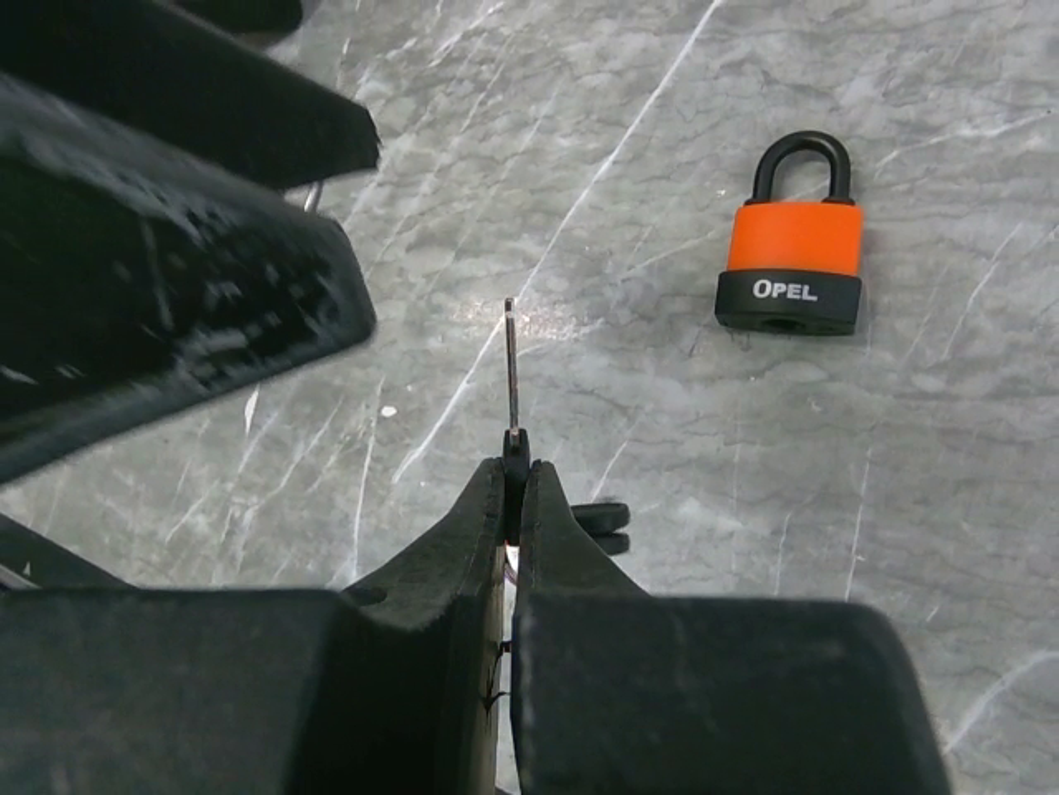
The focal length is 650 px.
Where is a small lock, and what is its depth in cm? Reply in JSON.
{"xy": [788, 282], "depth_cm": 21.4}
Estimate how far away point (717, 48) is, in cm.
25.8
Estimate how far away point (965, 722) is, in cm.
20.2
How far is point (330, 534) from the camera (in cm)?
30.8
